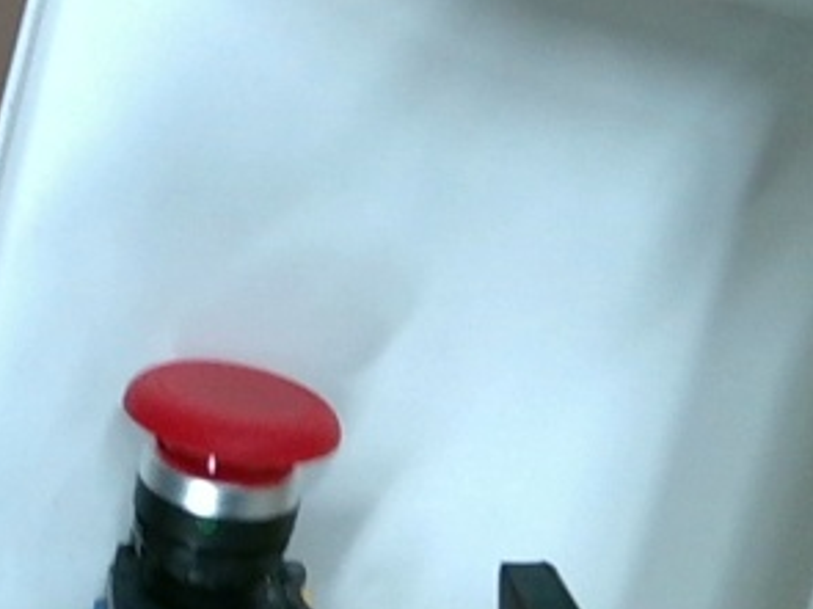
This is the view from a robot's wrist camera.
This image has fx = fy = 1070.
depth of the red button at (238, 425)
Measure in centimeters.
17.9 cm.
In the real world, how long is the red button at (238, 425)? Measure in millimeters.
38 mm.
